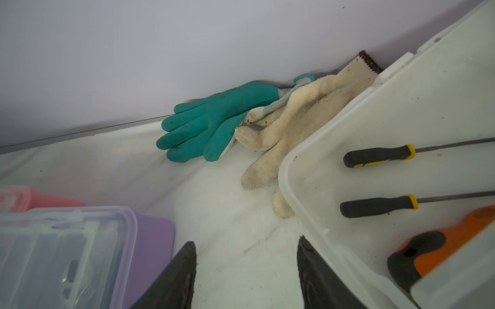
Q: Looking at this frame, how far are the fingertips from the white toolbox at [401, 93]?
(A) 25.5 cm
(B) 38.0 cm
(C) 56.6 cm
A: A
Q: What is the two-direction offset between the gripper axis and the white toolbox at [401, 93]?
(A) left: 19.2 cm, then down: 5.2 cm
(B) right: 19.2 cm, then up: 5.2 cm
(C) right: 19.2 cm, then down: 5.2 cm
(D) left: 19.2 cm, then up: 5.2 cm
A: B
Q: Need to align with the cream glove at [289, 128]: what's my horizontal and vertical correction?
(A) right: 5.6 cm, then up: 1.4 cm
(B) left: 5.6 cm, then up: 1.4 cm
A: A
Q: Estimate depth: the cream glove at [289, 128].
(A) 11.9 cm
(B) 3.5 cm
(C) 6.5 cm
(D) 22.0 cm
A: D
